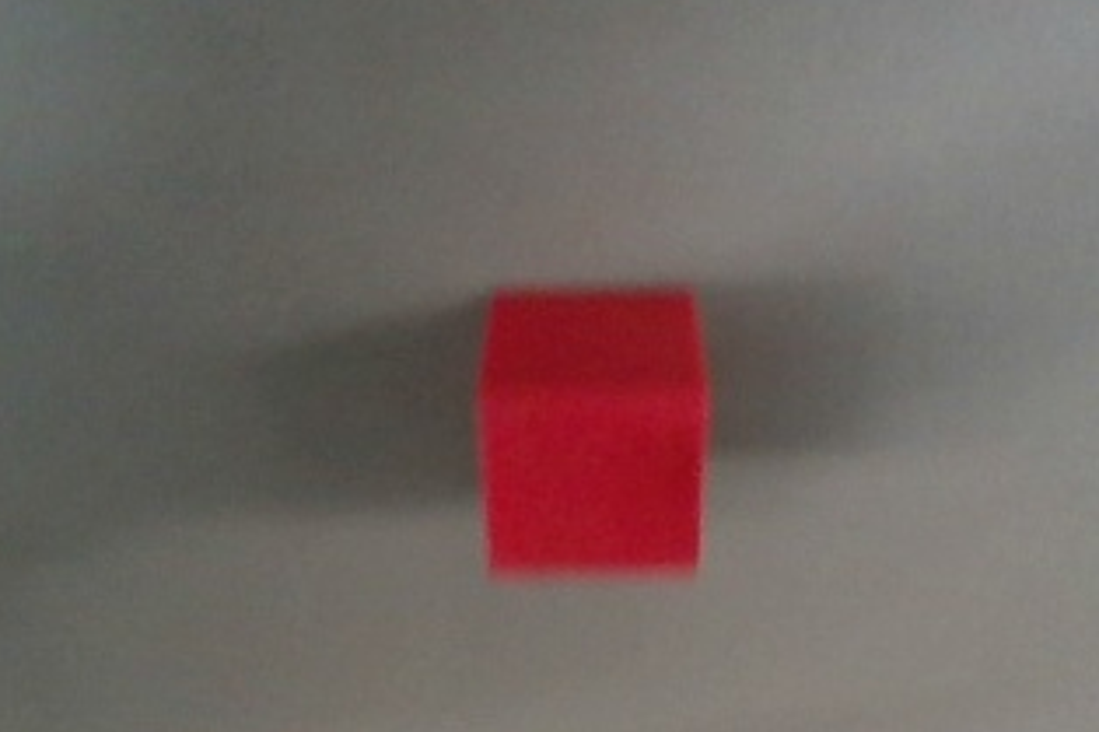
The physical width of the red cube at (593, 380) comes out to 3.5 cm.
